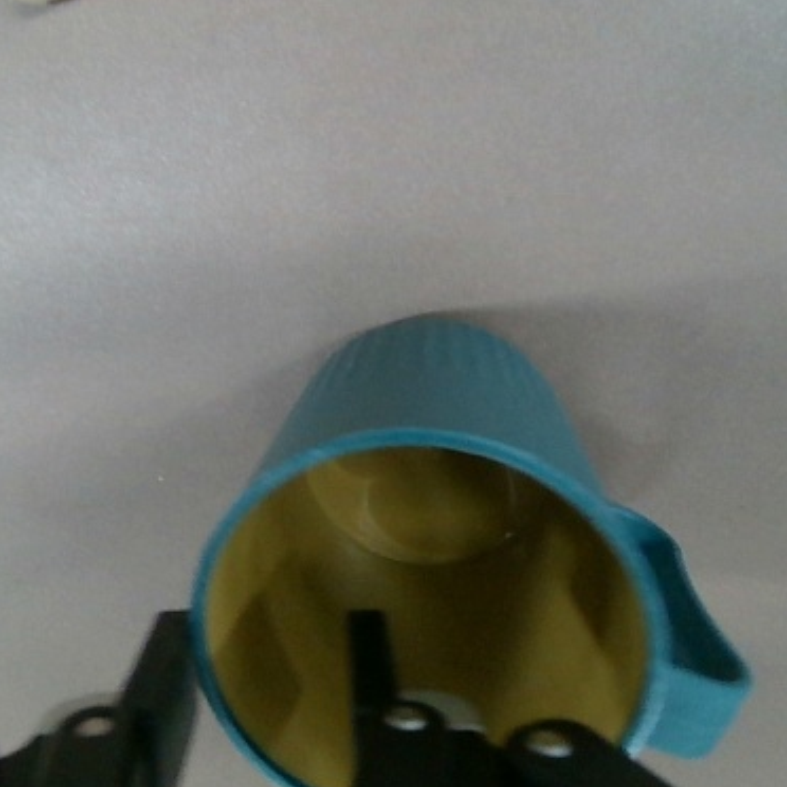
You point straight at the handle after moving 9 cm to the right and 1 cm down.
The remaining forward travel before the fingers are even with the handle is 1 cm.
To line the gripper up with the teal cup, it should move 4 cm to the right and 2 cm up.
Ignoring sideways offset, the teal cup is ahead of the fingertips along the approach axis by 6 cm.
